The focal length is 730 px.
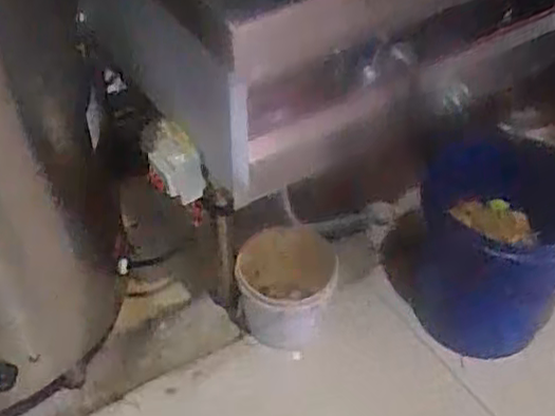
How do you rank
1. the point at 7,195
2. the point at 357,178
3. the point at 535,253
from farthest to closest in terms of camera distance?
the point at 357,178 > the point at 535,253 > the point at 7,195

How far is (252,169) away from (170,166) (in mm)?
153

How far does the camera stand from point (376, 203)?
1.602 meters

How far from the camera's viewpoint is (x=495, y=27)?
4.436 ft

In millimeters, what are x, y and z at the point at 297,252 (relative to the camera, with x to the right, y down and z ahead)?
(44, 98, 1599)

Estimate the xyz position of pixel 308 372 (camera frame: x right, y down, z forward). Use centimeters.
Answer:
(6.4, 34.2, 152.2)

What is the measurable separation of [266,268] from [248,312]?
0.447 feet

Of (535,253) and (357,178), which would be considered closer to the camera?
(535,253)

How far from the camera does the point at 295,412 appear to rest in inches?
58.18

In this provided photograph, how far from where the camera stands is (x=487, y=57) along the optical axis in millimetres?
1422

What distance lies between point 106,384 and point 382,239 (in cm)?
67.0

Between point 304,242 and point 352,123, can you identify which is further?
point 304,242

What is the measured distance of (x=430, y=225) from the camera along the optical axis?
151.9 cm

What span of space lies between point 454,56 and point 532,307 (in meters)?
0.507

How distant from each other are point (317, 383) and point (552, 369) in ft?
1.981

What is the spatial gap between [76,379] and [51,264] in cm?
25.3

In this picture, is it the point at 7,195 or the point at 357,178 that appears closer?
the point at 7,195

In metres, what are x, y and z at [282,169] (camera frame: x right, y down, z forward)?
(0.009, -0.066, 1.251)

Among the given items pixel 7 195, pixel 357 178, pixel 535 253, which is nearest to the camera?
pixel 7 195

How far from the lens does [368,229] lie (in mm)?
1621

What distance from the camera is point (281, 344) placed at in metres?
1.526

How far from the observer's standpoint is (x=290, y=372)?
1524 mm

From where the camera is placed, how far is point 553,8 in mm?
1373
